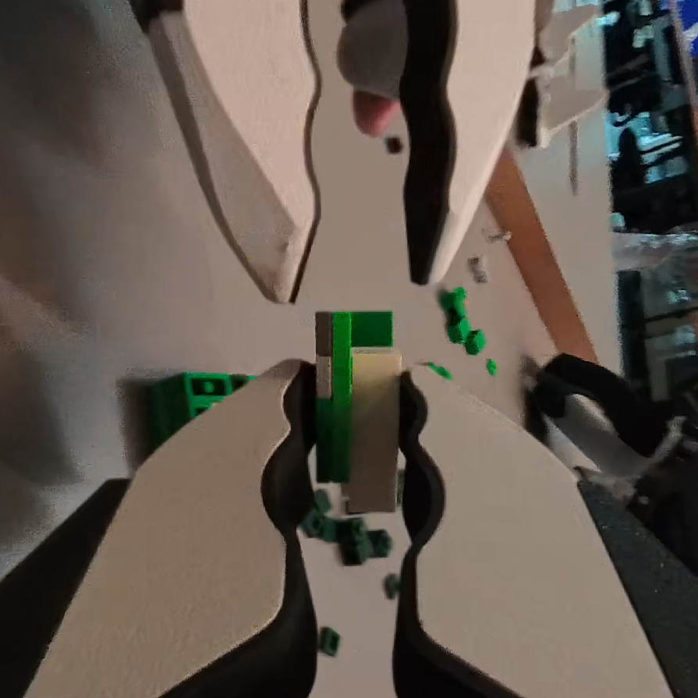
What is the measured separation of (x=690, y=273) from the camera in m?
4.395

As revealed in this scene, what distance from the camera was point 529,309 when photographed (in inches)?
20.23

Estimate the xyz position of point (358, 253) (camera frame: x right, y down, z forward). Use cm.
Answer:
(0.5, -4.1, 29.3)

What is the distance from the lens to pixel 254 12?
0.113m

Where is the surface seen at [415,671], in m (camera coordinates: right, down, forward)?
(0.008, 0.037, 0.067)

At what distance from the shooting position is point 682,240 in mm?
3068

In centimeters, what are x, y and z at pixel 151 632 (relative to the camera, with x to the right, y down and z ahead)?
(-2.2, 3.3, 6.8)

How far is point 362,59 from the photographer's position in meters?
0.171

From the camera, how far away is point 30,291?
5.98 inches

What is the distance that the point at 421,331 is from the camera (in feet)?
1.089

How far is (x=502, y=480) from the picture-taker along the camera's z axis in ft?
0.304

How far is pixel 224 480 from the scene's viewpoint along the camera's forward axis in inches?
3.63
